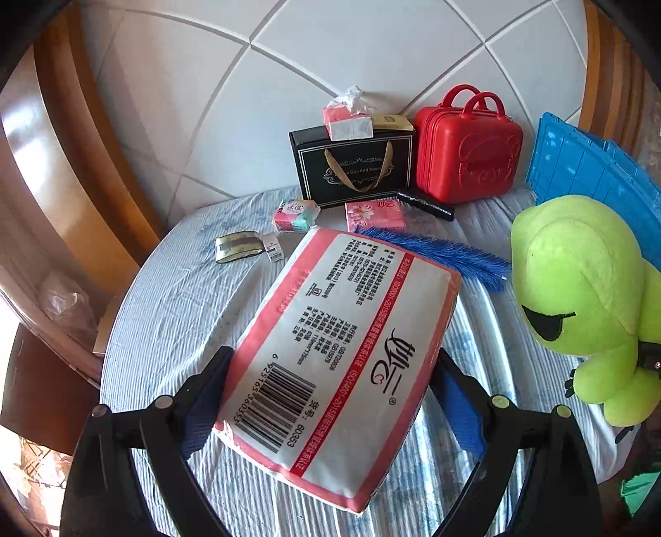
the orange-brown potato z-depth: No orange-brown potato in view.
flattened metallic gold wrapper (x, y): (239, 247)
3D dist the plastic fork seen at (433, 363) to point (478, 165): No plastic fork in this image.
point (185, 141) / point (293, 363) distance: 0.728m.
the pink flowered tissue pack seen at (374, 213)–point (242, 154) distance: 0.411m.
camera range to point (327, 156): 0.492m.
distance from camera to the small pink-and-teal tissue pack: 0.539m.
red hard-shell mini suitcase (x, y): (469, 153)
